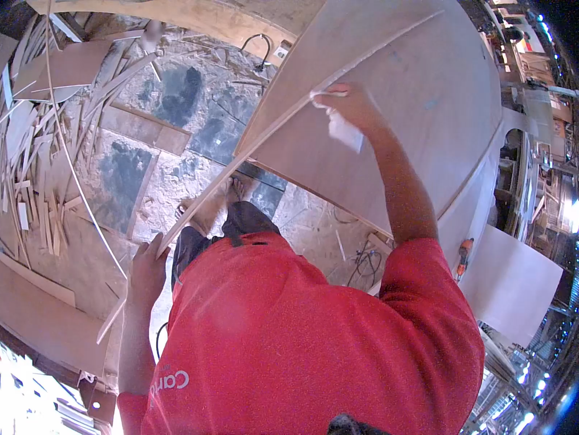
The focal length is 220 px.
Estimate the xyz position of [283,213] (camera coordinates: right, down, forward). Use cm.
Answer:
(-4.2, -2.3, 145.8)

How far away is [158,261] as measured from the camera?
0.378 metres

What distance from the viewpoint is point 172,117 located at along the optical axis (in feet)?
3.519

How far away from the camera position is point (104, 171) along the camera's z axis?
0.960m

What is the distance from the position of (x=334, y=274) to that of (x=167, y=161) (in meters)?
1.517

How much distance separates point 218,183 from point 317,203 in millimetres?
1216

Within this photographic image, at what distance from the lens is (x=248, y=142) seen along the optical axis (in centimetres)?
42.4

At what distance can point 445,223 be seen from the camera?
2.642 feet

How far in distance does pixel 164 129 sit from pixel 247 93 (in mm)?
547

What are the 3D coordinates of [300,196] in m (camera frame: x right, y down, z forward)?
(0.072, -0.137, 1.486)

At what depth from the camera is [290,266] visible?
357mm

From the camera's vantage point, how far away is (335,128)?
1.275 feet

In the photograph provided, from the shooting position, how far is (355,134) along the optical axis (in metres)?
0.411

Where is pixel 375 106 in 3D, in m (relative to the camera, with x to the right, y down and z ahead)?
(0.156, -0.197, 0.340)

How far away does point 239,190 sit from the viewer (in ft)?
4.315
